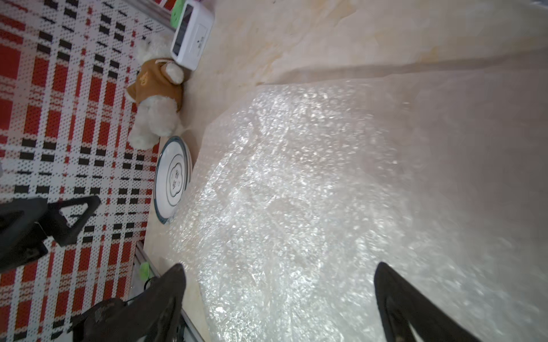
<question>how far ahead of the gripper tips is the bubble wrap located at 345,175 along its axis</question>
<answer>4.5 inches</answer>
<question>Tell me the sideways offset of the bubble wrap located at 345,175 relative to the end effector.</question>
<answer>right by 2.9 inches</answer>
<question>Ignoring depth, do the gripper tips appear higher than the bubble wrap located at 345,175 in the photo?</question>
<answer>no</answer>
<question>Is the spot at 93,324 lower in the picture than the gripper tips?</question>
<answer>yes</answer>
